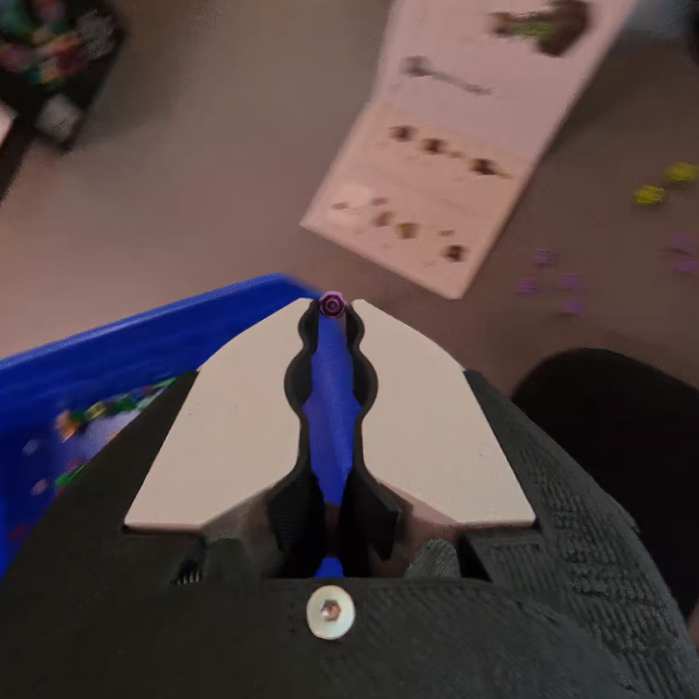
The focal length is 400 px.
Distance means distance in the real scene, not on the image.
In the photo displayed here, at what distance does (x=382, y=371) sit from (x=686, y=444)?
0.754ft

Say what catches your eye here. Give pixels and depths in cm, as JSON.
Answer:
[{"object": "blue plastic bin", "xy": [61, 374], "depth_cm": 22.2}, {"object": "grey tabletop", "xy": [191, 114], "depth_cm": 30.4}, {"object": "open white instruction booklet", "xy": [452, 114], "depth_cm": 26.6}]

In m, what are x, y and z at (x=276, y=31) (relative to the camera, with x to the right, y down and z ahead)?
(-0.057, -0.247, 0.301)

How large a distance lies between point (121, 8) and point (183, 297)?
25.8 cm

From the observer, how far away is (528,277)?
0.871ft

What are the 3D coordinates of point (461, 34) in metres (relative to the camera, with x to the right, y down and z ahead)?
(0.066, -0.189, 0.236)

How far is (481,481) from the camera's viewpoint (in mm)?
71

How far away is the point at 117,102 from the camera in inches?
12.30

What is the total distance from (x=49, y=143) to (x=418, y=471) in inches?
15.51

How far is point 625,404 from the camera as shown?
239 millimetres

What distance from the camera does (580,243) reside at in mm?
263

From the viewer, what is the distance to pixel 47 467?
29.1 cm

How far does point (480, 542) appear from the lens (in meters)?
0.063

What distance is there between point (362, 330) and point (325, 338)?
0.118 metres

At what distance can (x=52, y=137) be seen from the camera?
0.999 feet
